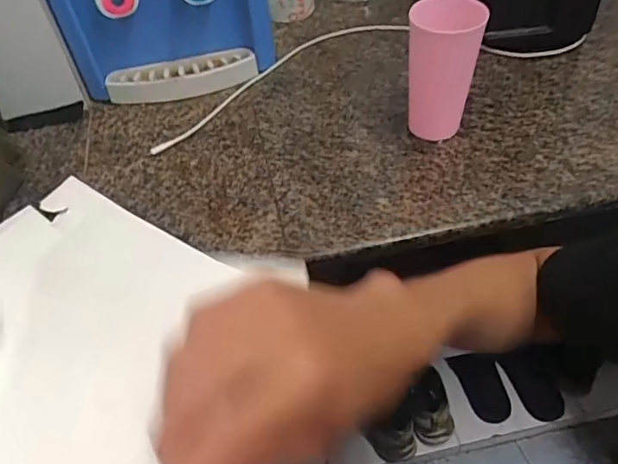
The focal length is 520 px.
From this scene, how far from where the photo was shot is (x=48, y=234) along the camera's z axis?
1.860 ft

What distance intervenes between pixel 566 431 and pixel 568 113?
87.4 cm

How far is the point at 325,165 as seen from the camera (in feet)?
2.071

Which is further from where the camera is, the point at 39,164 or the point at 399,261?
the point at 39,164

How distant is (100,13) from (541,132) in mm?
564

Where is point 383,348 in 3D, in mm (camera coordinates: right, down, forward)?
(38, 59, 264)

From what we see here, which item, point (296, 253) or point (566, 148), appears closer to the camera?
point (296, 253)

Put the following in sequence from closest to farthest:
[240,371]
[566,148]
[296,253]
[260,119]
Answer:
[240,371]
[296,253]
[566,148]
[260,119]

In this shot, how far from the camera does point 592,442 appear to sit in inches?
47.32

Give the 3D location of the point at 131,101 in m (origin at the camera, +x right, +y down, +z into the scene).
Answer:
(-0.250, -0.183, 0.733)

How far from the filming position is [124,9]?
25.36 inches

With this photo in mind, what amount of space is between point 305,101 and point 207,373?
55.5 cm

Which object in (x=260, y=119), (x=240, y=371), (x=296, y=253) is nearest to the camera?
(x=240, y=371)

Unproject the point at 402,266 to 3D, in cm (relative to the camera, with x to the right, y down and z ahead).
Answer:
(10.1, 3.7, 56.6)

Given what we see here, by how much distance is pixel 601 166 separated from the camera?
1.952 feet

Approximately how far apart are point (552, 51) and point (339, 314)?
0.674 m

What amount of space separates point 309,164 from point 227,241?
149mm

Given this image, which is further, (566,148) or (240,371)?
(566,148)

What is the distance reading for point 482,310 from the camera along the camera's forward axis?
36.1 centimetres

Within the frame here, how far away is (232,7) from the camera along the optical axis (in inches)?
27.03

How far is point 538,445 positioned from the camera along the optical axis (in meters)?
1.212

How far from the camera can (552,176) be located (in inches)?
23.27

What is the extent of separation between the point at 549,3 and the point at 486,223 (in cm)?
38.4
